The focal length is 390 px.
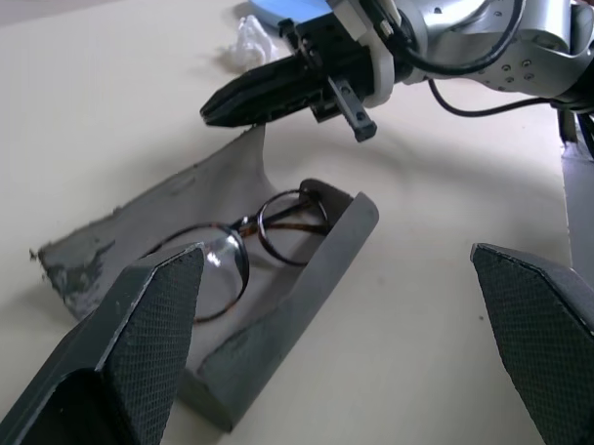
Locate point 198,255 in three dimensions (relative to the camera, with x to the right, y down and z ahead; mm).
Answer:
(-26, 9, 102)

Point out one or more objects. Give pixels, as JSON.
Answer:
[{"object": "lid", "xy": [185, 196]}]

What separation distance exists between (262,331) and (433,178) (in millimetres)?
220

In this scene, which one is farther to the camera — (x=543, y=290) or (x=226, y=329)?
(x=226, y=329)

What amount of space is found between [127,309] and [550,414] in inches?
3.10

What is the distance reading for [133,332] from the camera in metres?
0.065

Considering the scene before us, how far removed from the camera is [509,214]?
303mm

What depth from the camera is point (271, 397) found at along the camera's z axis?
0.173 metres

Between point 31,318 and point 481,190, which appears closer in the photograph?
point 31,318

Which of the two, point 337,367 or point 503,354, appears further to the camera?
point 337,367

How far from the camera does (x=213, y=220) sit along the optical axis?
0.776 feet

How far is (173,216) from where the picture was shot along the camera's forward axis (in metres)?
0.220

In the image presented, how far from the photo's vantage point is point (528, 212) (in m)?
0.309

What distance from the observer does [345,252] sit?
0.218 m

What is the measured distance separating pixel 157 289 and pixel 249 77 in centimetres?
19.8

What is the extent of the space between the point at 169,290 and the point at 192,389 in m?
0.090

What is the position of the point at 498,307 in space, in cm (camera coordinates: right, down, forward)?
(4.8, 2.0, 8.9)

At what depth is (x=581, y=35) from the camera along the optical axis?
24.1cm
